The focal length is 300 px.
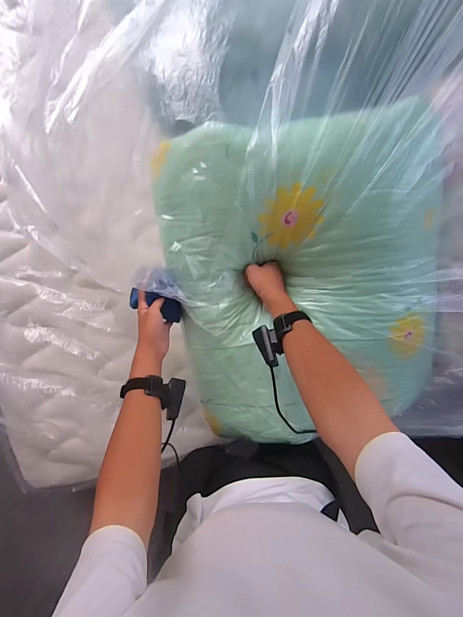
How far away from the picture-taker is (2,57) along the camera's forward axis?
84.9 centimetres

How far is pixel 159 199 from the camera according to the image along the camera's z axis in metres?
0.582

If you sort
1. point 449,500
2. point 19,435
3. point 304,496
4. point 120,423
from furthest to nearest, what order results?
point 19,435 > point 304,496 > point 120,423 > point 449,500

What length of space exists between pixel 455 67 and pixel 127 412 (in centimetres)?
79.4

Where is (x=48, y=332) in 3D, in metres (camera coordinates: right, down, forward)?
(-0.521, 0.070, 0.867)

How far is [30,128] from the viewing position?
2.232ft

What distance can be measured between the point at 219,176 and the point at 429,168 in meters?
0.383

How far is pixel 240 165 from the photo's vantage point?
517mm

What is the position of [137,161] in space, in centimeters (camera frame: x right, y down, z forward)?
(-17.0, -26.6, 56.5)

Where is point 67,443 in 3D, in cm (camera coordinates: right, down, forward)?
(-48.3, 40.0, 88.3)

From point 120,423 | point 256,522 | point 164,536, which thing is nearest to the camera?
point 256,522

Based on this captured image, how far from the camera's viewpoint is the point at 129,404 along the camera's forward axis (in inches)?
18.82

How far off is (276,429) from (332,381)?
29.2cm

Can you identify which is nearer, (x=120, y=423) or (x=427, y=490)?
(x=427, y=490)

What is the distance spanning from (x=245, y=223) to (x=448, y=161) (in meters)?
0.392

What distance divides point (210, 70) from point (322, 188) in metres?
0.266

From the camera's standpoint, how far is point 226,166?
20.57 inches

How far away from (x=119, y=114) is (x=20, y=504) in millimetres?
1812

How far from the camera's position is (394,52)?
0.488m

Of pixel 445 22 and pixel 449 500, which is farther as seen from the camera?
pixel 445 22

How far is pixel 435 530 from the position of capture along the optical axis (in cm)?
21.9

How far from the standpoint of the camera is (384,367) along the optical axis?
63.5 cm

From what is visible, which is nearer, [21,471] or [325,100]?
[325,100]
